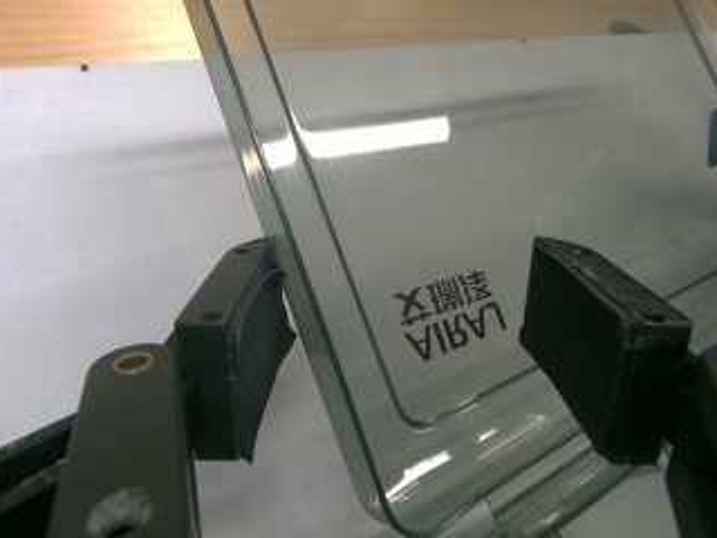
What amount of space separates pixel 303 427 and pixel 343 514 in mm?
22

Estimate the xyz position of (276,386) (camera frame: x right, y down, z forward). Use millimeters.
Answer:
(-20, 29, 120)

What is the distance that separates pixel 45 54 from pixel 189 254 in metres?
0.116

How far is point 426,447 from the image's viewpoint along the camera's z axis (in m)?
0.114

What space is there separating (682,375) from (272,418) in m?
0.086

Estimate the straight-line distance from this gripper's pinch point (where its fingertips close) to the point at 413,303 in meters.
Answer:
0.031

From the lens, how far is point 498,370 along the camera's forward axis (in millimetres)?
137

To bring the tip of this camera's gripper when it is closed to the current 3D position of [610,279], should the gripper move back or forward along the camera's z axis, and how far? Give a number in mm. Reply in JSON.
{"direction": "back", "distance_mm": 31}

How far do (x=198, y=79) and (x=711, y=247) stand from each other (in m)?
0.212

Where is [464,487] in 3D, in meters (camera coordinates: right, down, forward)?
(0.024, 0.049, 0.108)

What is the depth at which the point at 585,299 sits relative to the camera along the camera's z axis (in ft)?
0.261

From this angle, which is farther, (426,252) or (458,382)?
(426,252)

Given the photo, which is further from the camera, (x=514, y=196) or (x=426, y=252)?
(x=514, y=196)

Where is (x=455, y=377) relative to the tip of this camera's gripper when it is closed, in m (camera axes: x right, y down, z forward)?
(0.017, 0.027, 0.019)

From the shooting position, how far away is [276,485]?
111 millimetres

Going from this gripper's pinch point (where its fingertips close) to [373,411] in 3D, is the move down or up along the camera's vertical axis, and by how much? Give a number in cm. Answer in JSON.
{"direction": "down", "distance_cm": 3.1}

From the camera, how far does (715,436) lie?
58 millimetres

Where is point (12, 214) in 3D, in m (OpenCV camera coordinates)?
(-0.090, -0.014, 0.125)

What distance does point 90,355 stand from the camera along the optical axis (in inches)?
4.46

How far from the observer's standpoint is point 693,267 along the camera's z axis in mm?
192

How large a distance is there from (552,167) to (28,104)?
0.183m

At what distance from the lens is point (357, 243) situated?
14.7 centimetres

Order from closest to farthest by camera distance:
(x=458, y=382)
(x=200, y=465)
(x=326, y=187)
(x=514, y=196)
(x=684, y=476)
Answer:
1. (x=684, y=476)
2. (x=200, y=465)
3. (x=458, y=382)
4. (x=326, y=187)
5. (x=514, y=196)

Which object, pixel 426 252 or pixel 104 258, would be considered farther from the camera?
pixel 426 252

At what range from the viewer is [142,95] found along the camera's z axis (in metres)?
0.157

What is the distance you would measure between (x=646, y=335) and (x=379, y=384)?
0.216ft

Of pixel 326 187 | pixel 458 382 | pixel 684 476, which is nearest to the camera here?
pixel 684 476
